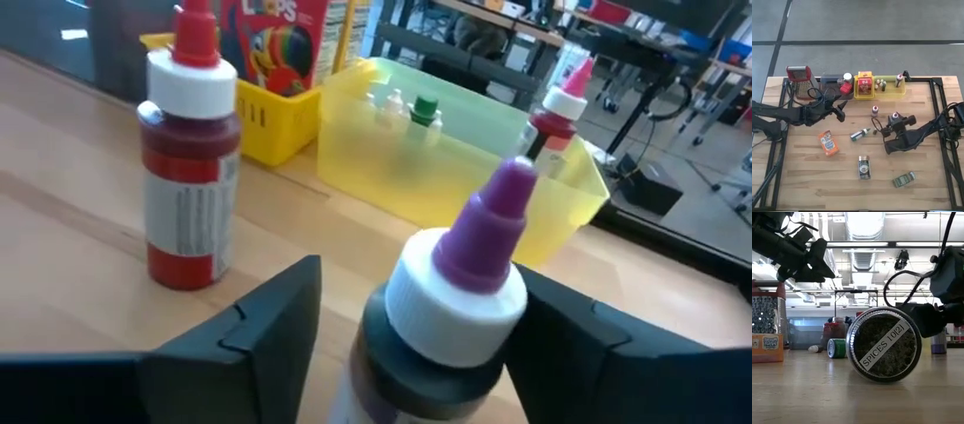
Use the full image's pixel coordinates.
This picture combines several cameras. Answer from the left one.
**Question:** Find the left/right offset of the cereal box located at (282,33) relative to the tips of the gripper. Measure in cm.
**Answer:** left 7.0 cm

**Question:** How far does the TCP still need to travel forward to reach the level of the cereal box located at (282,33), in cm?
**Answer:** 17.9 cm

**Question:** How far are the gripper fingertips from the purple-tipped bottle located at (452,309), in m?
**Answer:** 0.040 m

